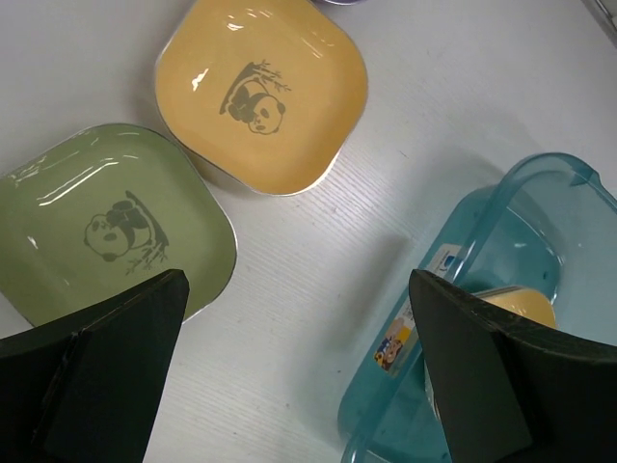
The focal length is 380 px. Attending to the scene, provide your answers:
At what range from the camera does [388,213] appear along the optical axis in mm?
356

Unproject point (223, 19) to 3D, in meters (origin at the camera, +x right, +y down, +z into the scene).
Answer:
(-0.065, -0.159, 0.274)

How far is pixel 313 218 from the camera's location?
13.05 inches

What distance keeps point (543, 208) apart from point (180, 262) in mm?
359

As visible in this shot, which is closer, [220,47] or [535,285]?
[220,47]

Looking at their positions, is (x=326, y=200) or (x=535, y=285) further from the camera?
(x=535, y=285)

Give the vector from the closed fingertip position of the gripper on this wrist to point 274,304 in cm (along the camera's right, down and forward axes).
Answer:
(-2.6, 4.2, 17.8)

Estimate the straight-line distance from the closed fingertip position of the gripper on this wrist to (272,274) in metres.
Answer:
0.177

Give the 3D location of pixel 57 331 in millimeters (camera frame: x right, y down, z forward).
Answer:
(-59, 22, 86)

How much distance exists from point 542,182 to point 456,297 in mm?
299

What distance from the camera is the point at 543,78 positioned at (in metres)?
0.405

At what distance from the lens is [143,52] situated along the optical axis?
274 millimetres

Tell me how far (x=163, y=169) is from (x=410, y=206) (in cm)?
22.3

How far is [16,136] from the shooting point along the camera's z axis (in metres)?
0.254

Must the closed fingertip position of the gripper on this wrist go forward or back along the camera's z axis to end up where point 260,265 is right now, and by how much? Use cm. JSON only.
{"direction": "forward", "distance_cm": 17.0}

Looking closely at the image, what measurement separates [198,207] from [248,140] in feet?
0.223

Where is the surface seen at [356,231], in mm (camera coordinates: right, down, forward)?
(41, -5, 347)

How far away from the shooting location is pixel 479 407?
9.1cm

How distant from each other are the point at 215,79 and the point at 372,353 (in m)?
0.276

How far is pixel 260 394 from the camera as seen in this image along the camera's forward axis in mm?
331

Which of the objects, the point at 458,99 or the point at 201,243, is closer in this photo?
the point at 201,243

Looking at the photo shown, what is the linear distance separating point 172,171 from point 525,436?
262 millimetres

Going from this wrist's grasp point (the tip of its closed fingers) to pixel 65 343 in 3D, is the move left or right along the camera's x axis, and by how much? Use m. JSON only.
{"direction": "left", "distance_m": 0.046}

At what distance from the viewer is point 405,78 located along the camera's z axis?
348mm

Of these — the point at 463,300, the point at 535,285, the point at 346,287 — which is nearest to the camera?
the point at 463,300

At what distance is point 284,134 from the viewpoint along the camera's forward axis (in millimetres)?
313

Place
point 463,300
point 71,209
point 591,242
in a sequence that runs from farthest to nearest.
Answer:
point 591,242, point 71,209, point 463,300
